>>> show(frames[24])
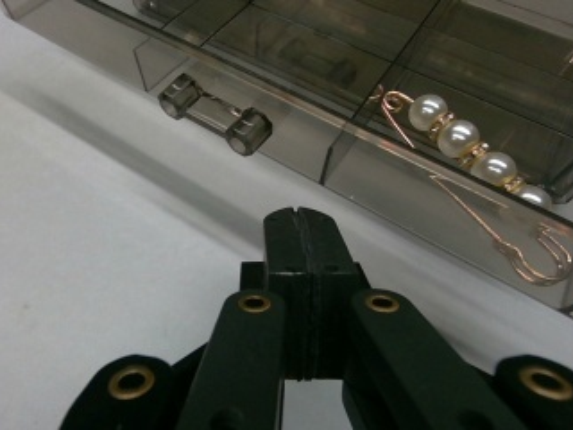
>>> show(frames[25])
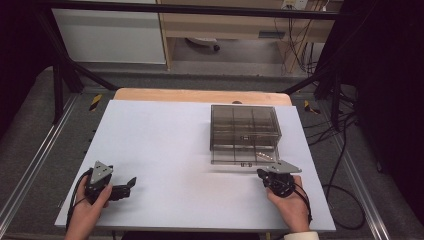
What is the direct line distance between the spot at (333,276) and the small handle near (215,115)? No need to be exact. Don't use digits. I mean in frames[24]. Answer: Six centimetres
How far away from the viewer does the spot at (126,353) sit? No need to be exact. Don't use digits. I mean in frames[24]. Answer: Twelve centimetres
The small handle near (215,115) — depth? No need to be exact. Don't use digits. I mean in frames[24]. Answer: Eleven centimetres
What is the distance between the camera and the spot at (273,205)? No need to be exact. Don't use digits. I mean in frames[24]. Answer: Fifteen centimetres
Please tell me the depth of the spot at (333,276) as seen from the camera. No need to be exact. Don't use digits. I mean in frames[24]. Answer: Eight centimetres
